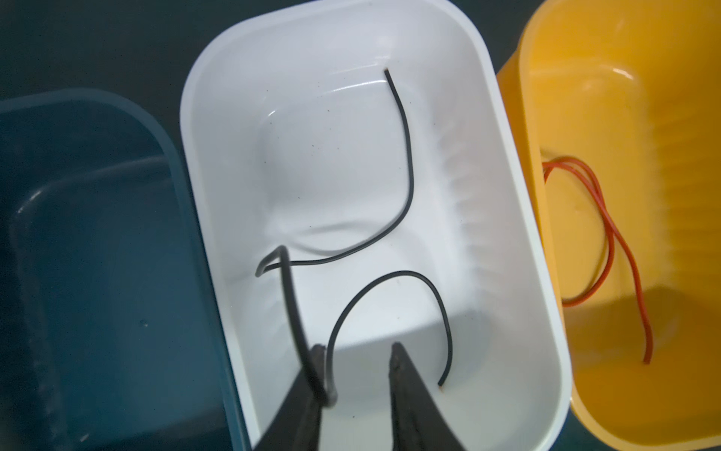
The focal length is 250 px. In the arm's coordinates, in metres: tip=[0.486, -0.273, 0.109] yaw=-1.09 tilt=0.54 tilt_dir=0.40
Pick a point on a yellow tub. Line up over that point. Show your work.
Yellow tub: at (624, 117)
Where the gripper would land: (347, 301)
Error right in the image ≈ 0.226 m
Error up in the image ≈ 0.133 m
Image right, in the arm's axes = (cos(yaw), sin(yaw)) = (cos(-1.09), sin(-1.09)) = (0.462, -0.887)
Image up, in the arm's axes = (-sin(yaw), cos(yaw)) = (0.887, 0.462)
Move = error right × image right + error up × image up = 0.226 × (0.462, -0.887) + 0.133 × (0.887, 0.462) = (0.222, -0.139) m
Target = tip + move = (0.486, -0.273) + (0.222, -0.139) = (0.708, -0.412) m
Distance to move = √(0.222² + (-0.139)²) = 0.262 m
Lined up before moving (within 0.02 m)? 0.262 ≥ 0.02, so no
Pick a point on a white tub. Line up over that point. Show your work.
White tub: at (312, 117)
Where the gripper would land: (347, 301)
Error right in the image ≈ -0.026 m
Error up in the image ≈ 0.127 m
Image right, in the arm's axes = (cos(yaw), sin(yaw)) = (cos(-1.09), sin(-1.09)) = (0.462, -0.887)
Image up, in the arm's axes = (-sin(yaw), cos(yaw)) = (0.887, 0.462)
Move = error right × image right + error up × image up = -0.026 × (0.462, -0.887) + 0.127 × (0.887, 0.462) = (0.101, 0.082) m
Target = tip + move = (0.486, -0.273) + (0.101, 0.082) = (0.587, -0.191) m
Distance to move = √(0.101² + 0.082²) = 0.130 m
Lined up before moving (within 0.02 m)? 0.130 ≥ 0.02, so no
